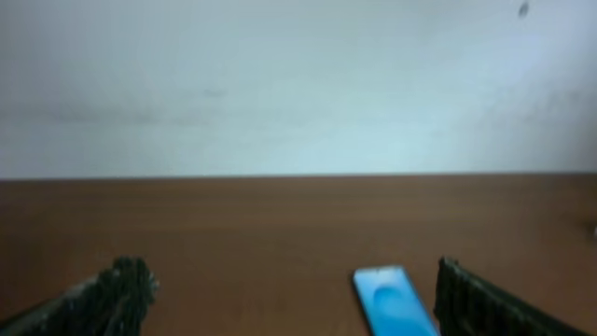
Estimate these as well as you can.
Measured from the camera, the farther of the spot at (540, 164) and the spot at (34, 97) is the spot at (540, 164).
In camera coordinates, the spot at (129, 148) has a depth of 21.5 in.
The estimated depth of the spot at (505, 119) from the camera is 24.4 in.
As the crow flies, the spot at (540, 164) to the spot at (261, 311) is 28.4 in.
